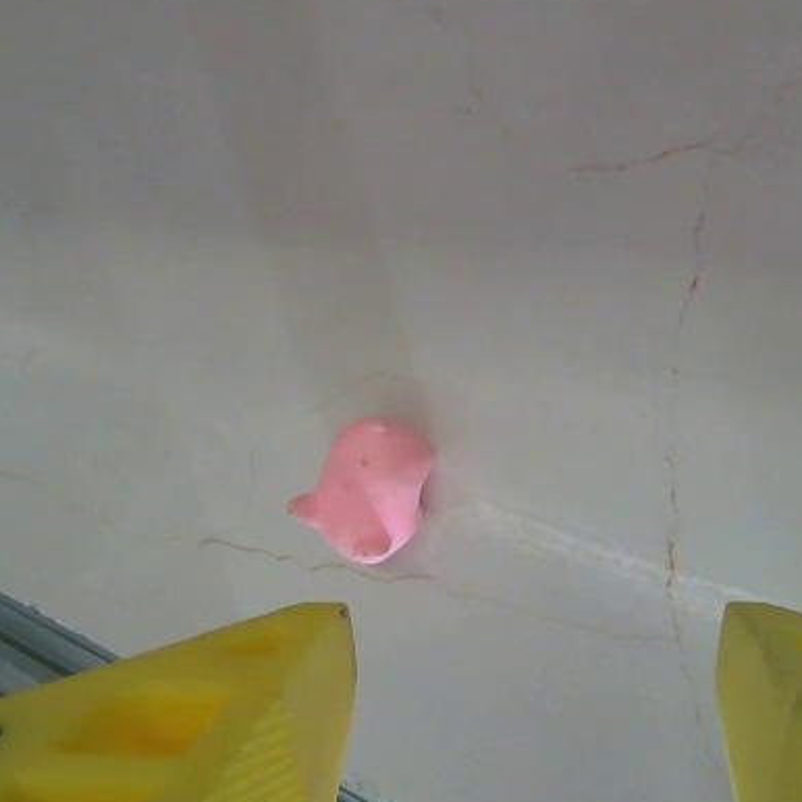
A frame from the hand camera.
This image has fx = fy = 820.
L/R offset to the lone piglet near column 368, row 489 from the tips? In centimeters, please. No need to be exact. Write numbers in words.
five centimetres to the left
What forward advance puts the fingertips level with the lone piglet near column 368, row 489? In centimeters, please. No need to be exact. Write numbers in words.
twelve centimetres
